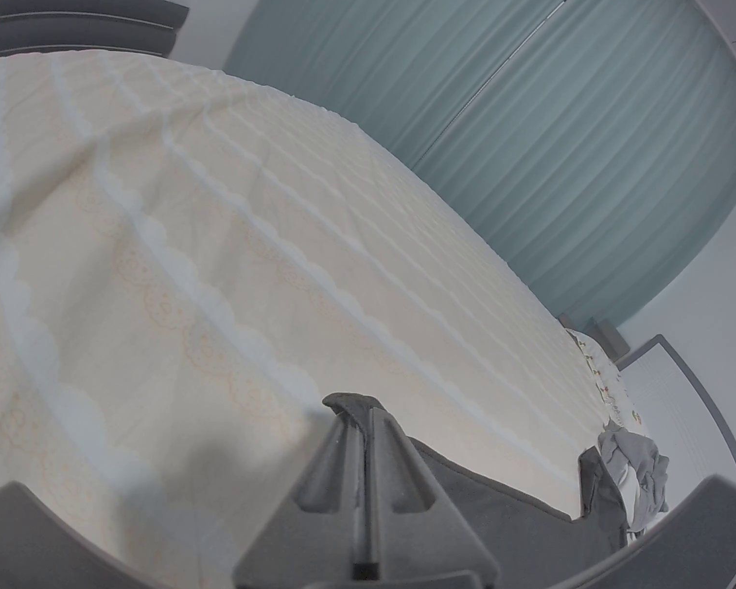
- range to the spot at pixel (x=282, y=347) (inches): 5
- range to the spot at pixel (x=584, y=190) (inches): 42
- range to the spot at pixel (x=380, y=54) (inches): 42
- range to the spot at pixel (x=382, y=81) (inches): 45
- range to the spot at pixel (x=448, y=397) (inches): 7
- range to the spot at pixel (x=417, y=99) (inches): 44
